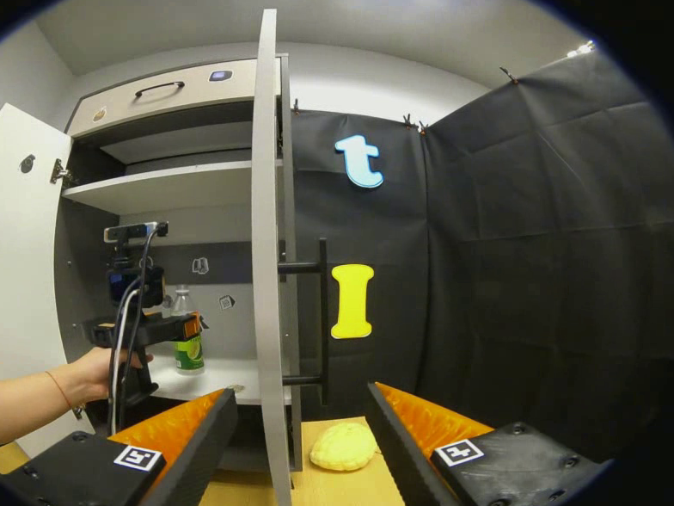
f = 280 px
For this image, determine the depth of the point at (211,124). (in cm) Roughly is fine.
I'd estimate 53 centimetres.

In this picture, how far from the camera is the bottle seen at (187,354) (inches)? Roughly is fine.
Close to 19 inches.

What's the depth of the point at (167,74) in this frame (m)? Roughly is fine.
It's roughly 0.42 metres from the lens.

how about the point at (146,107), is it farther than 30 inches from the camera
No

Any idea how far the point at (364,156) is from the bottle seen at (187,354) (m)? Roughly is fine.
1.06 metres or so.

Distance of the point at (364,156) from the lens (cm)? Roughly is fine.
Its depth is about 113 centimetres.

